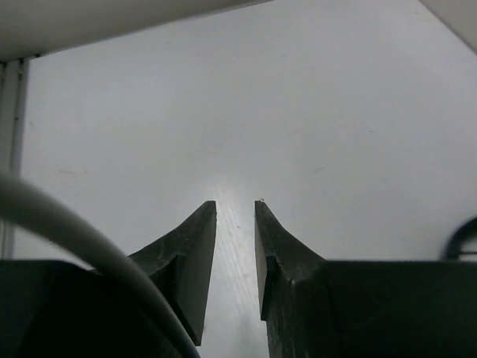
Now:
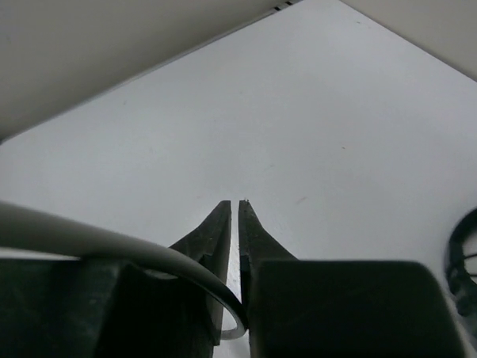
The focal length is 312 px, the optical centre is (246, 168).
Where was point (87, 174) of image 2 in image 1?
[119, 101]
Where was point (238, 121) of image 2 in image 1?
[272, 83]
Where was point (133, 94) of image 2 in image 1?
[177, 36]
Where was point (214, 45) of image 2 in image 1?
[265, 5]
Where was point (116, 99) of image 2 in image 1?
[159, 37]
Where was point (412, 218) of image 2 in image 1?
[418, 211]
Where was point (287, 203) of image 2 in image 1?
[302, 170]
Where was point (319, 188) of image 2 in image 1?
[336, 163]
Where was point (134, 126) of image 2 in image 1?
[172, 66]
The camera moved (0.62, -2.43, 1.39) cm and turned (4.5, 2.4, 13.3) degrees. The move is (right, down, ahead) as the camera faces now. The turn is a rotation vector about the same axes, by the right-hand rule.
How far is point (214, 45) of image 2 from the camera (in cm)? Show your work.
Same point in image 1: (265, 5)
Lens distortion: small
Without the rotation = (265, 5) rotated by (-4.5, -2.4, -13.3) degrees = (218, 36)
Disparity in y = 36 - 45 = -9 px, too small to triangulate
Depth by eye ≈ 58.5 cm
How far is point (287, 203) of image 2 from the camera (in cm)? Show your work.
Same point in image 1: (302, 170)
Lens distortion: small
Without the rotation = (302, 170) rotated by (-4.5, -2.4, -13.3) degrees = (291, 183)
Disparity in y = 183 - 203 = -20 px
Pixels from centre = 183 - 168 = 15 px
Depth = (focal length × move down - pixels from centre × move ahead) / disparity = (312 × (-2.43) - 15 × 1.39) / (-20) = (-758.16 - 20.85) / (-20) = -779.01 / (-20) = 39.0 cm
